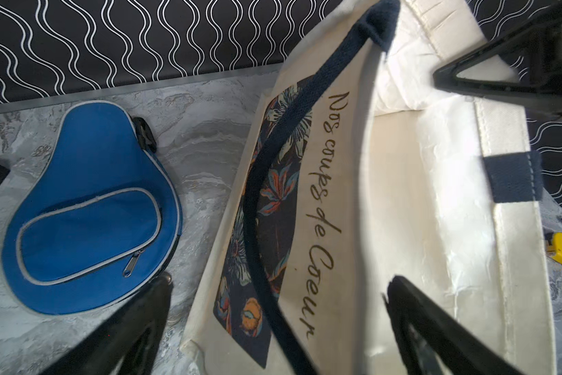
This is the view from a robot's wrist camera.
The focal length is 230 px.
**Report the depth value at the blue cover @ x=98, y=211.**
Around 29.6 centimetres

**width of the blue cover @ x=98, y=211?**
Around 20.0 centimetres

